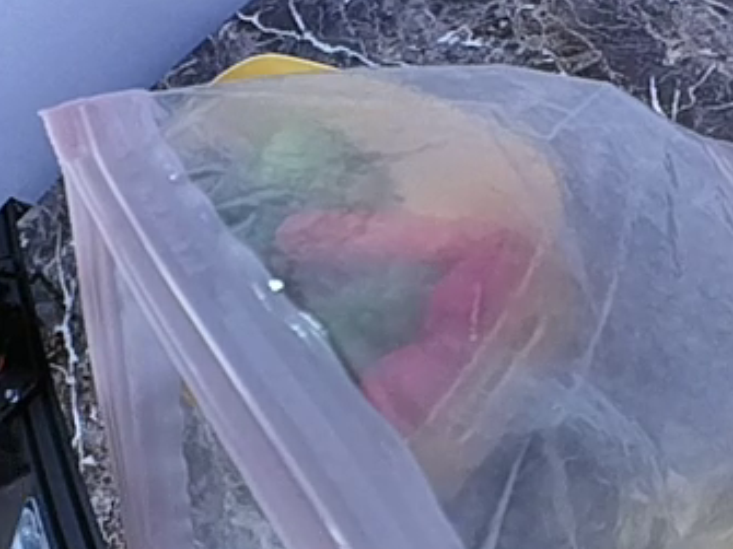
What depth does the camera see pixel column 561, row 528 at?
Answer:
23.7 cm, roughly.
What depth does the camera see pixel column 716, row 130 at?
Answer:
44.9 cm, roughly.
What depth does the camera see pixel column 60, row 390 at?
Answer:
63.5 cm, roughly.
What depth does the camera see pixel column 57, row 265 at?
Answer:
72.8 cm, roughly.
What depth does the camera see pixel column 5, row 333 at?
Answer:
69.2 cm, roughly.
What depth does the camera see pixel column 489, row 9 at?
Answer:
60.5 cm, roughly.
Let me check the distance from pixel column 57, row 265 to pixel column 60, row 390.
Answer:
approx 15.1 cm
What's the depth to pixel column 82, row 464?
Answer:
58.0 cm or so.
